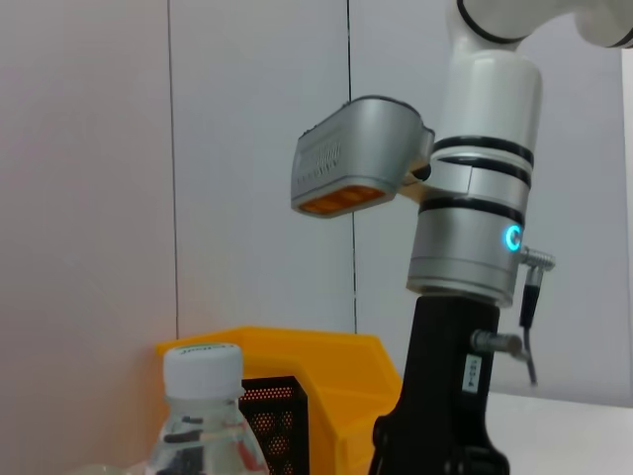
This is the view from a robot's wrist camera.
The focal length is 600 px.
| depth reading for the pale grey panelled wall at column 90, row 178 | 58.0 cm |
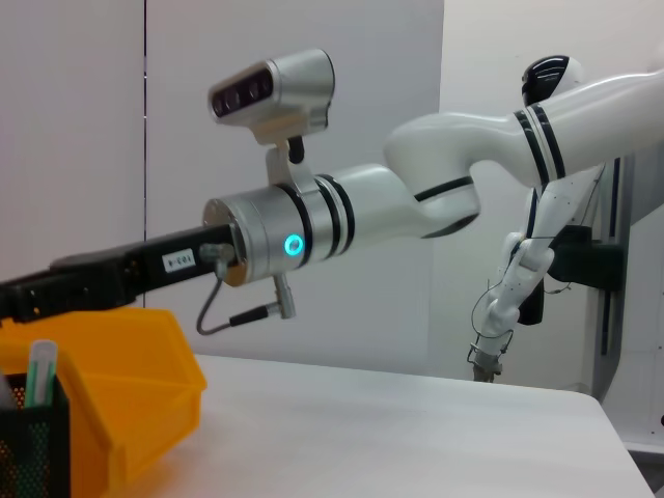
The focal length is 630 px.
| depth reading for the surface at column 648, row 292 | 184.9 cm |
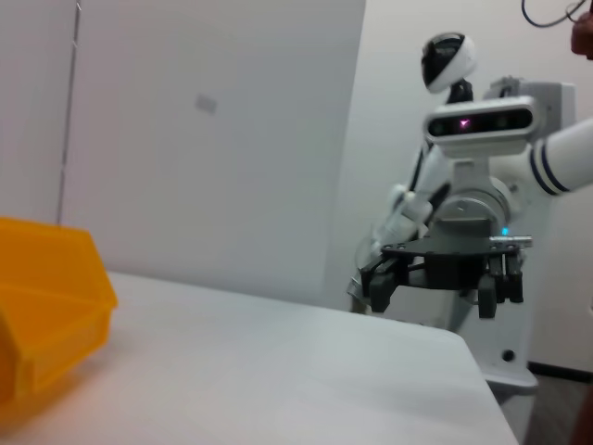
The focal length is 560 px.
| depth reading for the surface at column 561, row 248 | 279.6 cm |
